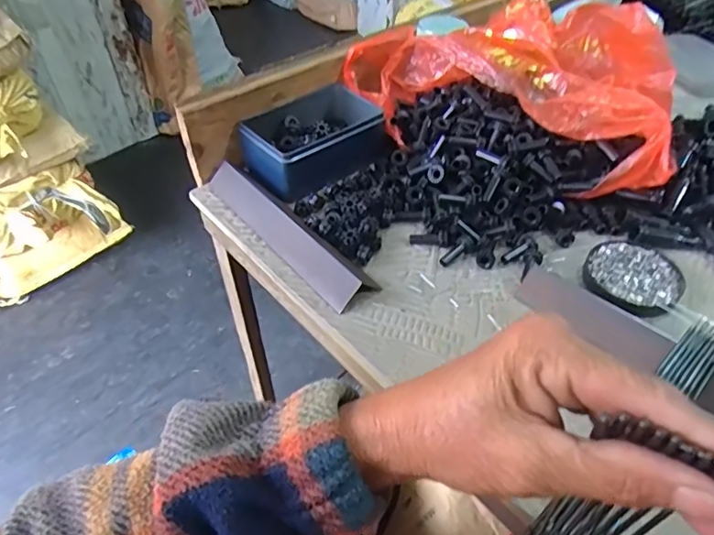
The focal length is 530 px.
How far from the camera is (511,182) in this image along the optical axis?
549 mm

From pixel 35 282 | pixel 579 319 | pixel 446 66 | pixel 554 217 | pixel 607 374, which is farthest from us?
pixel 35 282

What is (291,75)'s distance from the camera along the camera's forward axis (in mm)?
623

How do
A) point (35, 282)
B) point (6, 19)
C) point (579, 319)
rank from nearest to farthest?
point (579, 319)
point (6, 19)
point (35, 282)

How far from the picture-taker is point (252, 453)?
0.217 m

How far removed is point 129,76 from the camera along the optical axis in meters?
2.149

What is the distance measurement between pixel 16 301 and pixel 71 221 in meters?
0.309

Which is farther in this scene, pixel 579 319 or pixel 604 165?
pixel 604 165

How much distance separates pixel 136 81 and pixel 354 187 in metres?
1.959

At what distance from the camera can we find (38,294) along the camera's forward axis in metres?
1.694

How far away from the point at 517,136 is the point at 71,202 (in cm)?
149.3

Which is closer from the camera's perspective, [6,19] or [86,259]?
[6,19]

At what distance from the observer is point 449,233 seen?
53.9 cm

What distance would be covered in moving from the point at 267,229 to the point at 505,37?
0.340 metres

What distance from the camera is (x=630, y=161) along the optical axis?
21.38 inches

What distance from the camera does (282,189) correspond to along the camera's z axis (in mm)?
599

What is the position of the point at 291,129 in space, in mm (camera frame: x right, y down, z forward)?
(-77, -161, 623)

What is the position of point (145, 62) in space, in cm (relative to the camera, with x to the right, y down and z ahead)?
(-85.7, -82.9, 216.0)

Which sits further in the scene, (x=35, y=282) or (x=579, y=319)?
(x=35, y=282)

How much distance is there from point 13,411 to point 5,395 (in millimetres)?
51

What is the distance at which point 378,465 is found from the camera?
212 millimetres

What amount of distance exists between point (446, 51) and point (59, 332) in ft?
4.930

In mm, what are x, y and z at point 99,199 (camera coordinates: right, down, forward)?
(-799, -212, 1654)
